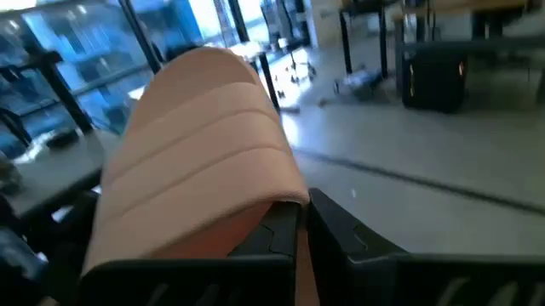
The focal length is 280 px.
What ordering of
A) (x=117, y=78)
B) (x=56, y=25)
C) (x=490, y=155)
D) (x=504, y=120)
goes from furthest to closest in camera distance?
(x=117, y=78) → (x=56, y=25) → (x=504, y=120) → (x=490, y=155)

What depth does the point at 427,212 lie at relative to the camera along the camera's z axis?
69.52 inches

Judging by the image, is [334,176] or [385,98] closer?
[334,176]

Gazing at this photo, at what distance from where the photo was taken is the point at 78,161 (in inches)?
38.68

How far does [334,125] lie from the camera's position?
3059 mm

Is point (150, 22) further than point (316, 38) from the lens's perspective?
No

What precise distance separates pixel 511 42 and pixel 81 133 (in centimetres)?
312.4

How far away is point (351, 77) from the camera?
364.7 centimetres

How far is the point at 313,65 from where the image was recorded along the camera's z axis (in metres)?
4.94

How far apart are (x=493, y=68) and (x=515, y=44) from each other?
93.8 centimetres

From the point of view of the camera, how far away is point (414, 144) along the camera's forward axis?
2.42 meters

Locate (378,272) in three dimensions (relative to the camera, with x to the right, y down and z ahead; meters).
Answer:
(0.017, 0.020, 0.045)

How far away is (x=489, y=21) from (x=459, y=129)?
0.93m

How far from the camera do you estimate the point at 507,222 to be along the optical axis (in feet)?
5.11

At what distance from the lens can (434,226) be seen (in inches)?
65.30

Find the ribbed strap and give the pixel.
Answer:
(204, 145)

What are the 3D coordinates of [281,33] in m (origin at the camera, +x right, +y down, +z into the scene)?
(0.058, -1.921, 4.395)

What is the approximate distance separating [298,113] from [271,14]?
1.83 metres
